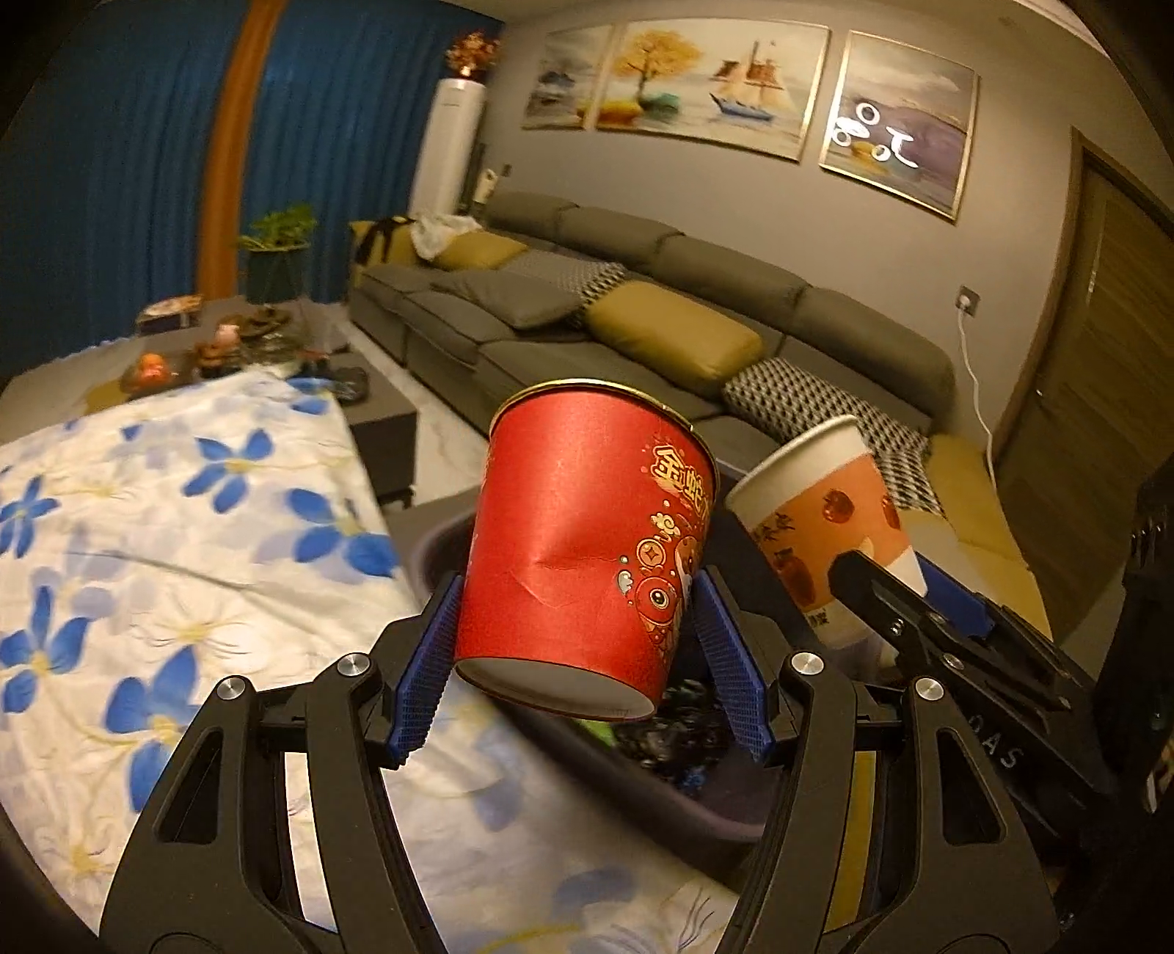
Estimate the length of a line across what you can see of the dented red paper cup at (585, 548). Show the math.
Real span ~ 5.7 cm
Edge pixels: (474, 530), (698, 567)
Span in pixels = sqrt((698 - 474)**2 + (567 - 530)**2) = 227 px
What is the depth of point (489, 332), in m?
1.505
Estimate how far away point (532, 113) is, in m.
2.248
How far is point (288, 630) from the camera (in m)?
0.194
